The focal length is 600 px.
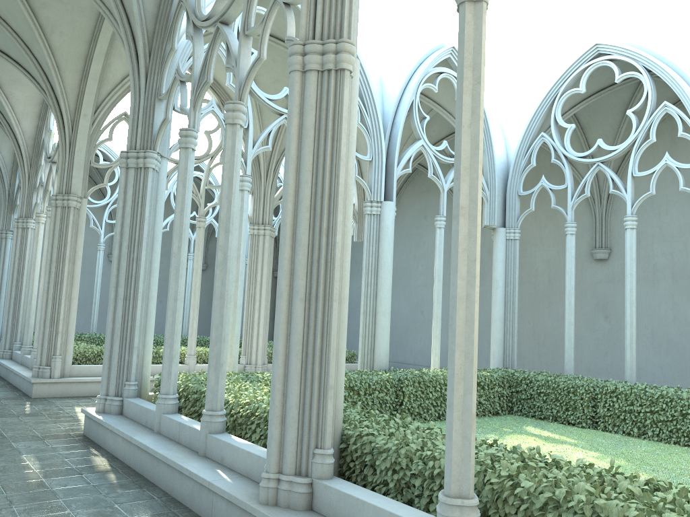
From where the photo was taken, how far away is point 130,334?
8314mm

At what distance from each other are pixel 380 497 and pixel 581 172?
14.6 metres

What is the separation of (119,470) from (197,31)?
546 cm

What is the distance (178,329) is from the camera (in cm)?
723

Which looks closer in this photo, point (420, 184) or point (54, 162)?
point (54, 162)

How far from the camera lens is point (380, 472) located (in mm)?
4678

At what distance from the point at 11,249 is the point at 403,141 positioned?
11.8 metres

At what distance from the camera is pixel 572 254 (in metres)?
12.4

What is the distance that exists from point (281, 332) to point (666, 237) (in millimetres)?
13470

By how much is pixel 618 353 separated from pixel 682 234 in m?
3.42

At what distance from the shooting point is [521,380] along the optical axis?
39.3ft

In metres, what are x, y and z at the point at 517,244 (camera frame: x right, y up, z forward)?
(3.93, 0.33, 13.59)

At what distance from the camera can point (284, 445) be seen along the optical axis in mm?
4638

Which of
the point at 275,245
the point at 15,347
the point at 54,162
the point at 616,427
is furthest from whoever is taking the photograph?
the point at 275,245

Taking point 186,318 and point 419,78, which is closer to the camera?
point 419,78

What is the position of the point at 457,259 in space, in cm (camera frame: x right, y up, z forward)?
(67, -1, 359)

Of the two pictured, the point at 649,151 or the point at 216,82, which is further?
the point at 649,151

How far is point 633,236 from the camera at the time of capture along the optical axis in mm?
11459

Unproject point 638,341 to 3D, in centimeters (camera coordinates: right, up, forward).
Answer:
(753, -214, 1534)

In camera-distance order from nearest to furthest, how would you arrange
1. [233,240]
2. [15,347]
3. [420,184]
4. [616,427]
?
[233,240], [616,427], [15,347], [420,184]

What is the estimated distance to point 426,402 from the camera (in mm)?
10460

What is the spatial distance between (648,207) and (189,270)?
15.7m

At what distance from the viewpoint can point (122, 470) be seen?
21.8 ft
